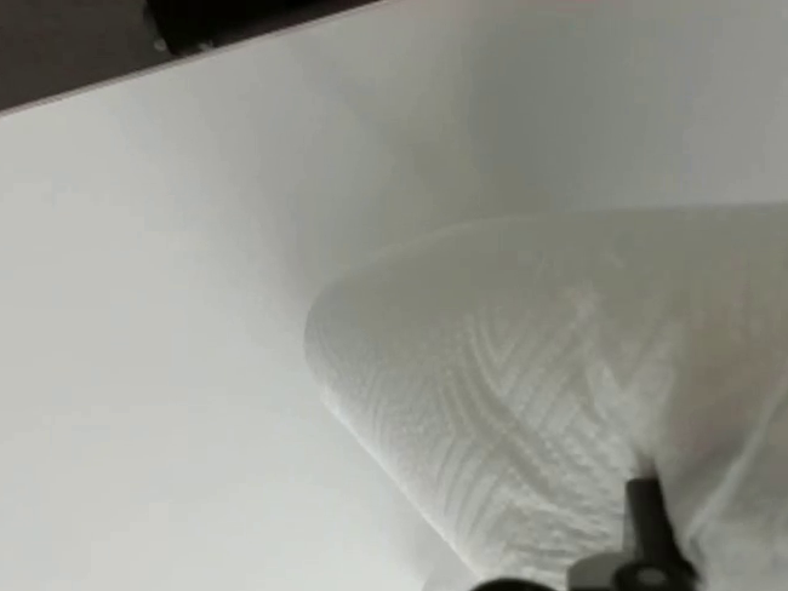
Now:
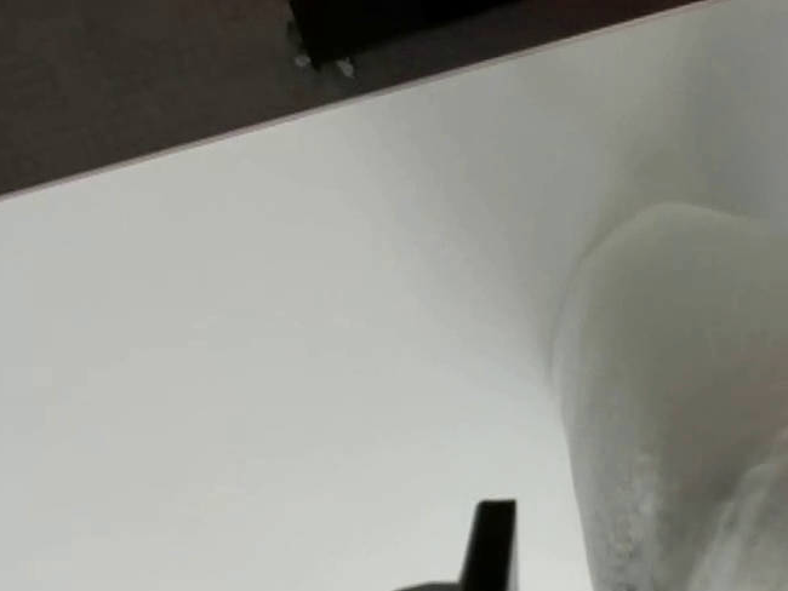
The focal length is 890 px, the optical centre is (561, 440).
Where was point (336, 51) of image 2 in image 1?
[191, 36]
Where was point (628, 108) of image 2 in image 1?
[410, 88]
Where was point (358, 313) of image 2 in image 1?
[149, 300]
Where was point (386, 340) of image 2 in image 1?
[181, 328]
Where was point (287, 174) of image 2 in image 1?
[62, 161]
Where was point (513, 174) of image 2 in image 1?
[298, 157]
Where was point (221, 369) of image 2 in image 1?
[9, 363]
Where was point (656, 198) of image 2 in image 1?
[445, 177]
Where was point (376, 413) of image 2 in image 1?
[177, 402]
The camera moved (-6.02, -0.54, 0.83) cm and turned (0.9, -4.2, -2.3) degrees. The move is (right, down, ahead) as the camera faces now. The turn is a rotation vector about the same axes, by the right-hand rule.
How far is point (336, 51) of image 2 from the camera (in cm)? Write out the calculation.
Same point in image 1: (191, 36)
Lens distortion: small
Without the rotation = (191, 36) rotated by (-0.9, 4.2, 2.3) degrees = (283, 50)
Parallax in x = 283 - 336 = -53 px
Pixels from centre = 283 - 561 = -278 px
Depth = (focal length · move right - pixels from centre · move ahead) / parallax = (890 · (-6.02) - (-278) · 0.83) / (-53) = (-5357.8 - (-230.74)) / (-53) = -5127.06 / (-53) = 96.7 cm
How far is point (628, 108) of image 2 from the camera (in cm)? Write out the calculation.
Same point in image 1: (410, 88)
Lens distortion: small
Without the rotation = (410, 88) rotated by (-0.9, 4.2, 2.3) degrees = (491, 103)
Parallax in x = 491 - 628 = -137 px
Pixels from centre = 491 - 561 = -70 px
Depth = (focal length · move right - pixels from centre · move ahead) / parallax = (890 · (-6.02) - (-70) · 0.83) / (-137) = (-5357.8 - (-58.1)) / (-137) = -5299.7 / (-137) = 38.7 cm
